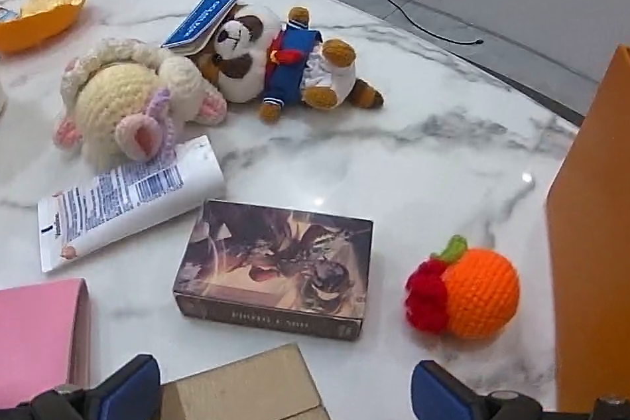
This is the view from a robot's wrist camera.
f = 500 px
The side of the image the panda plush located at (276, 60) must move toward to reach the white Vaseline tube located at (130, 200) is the left.
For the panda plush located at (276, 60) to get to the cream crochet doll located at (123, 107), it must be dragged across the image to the left.
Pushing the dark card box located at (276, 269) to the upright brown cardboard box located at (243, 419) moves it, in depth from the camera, closer
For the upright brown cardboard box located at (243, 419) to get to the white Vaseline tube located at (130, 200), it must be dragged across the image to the left.
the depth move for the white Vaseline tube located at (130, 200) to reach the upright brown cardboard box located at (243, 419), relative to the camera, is closer
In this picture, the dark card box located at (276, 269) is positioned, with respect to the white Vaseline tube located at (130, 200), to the right.
